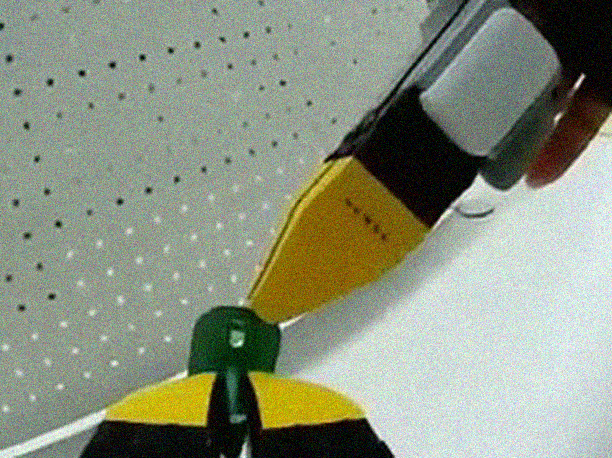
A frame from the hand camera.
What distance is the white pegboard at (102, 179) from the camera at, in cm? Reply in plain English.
I'd say 32.8cm.
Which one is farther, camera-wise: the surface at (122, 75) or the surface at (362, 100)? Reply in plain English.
That would be the surface at (362, 100).
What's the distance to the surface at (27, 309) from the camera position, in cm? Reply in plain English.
Approximately 30.5cm.
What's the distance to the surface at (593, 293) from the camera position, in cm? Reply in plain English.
Around 37.1cm.
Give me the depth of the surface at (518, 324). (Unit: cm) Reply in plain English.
Close to 37.4cm.
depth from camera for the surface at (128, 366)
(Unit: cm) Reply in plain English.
The camera is 36.7cm from the surface at (128, 366).
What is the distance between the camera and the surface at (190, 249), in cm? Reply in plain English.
Looks like 38.7cm.
